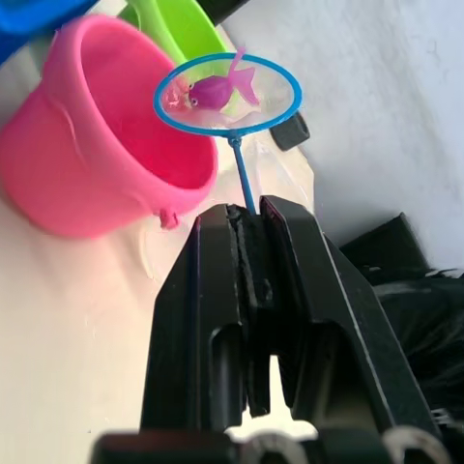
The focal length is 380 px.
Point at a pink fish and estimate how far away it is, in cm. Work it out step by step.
Location: (211, 92)
Edges: (188, 86), (252, 77)
Apparent span = √((252 − 188)² + (86 − 77)²) = 65 px
Actual span ≈ 3.3 cm
Distance from the camera = focal length × actual span / apparent span = 380 × 3.3 / 65 = 19.3 cm
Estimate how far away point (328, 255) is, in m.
0.07
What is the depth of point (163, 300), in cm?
6.5
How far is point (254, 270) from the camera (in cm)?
6.9
